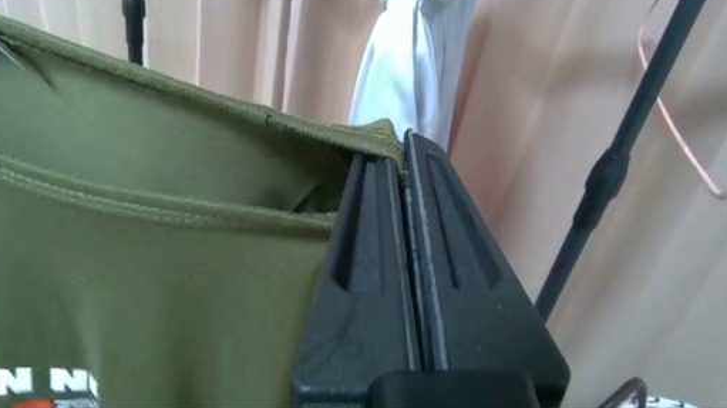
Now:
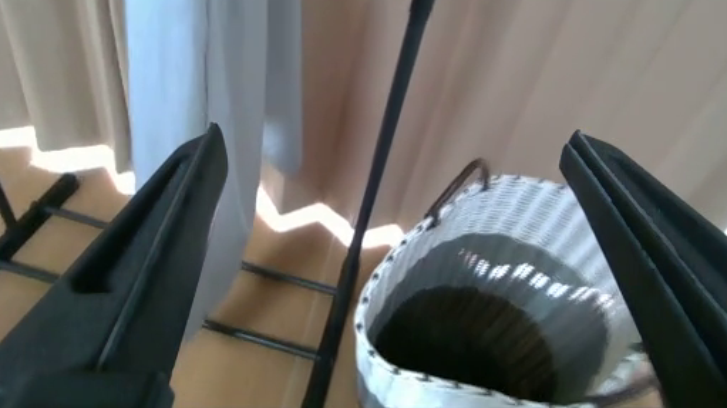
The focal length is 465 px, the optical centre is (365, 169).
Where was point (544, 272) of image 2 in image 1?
out of view
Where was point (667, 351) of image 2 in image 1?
on the gripper
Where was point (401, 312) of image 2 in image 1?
out of view
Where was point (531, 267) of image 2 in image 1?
out of view
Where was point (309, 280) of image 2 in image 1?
out of view
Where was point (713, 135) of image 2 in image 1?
out of view
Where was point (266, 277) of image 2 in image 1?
out of view
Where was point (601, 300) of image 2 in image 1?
out of view
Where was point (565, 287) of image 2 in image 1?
out of view
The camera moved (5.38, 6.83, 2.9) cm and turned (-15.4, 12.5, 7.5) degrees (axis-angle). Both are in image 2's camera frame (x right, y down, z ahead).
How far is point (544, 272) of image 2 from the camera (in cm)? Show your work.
Same point in image 1: out of view, so can't triangulate
Depth: about 88.0 cm
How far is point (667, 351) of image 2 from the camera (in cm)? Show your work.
Same point in image 1: it moves with the camera, so can't triangulate
Depth: about 12.3 cm
